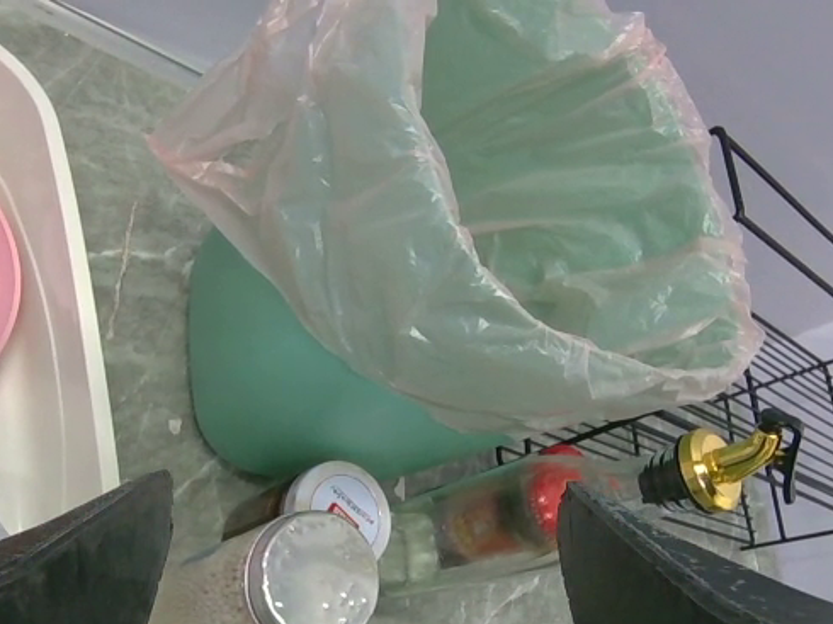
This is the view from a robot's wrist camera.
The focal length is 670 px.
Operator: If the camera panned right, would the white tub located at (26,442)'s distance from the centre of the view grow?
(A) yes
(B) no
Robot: A
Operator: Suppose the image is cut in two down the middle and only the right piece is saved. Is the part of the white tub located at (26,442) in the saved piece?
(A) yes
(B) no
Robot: B
